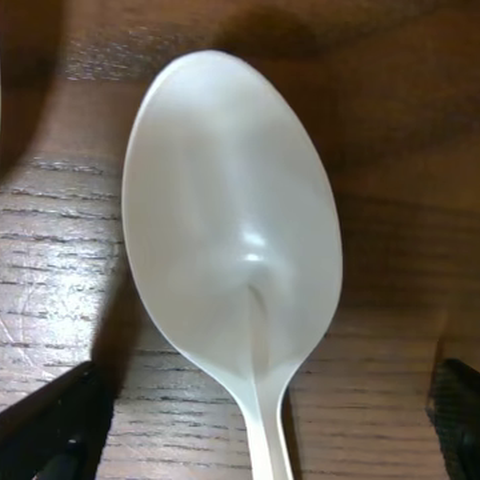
in gripper-cam coordinates, is the white spoon @ (x=234, y=246) an up move or a down move?
[a] down
[b] up
b

how much to nudge the hand left or right for the white spoon @ (x=234, y=246)
Report lengths in millimetres.
6 millimeters left.

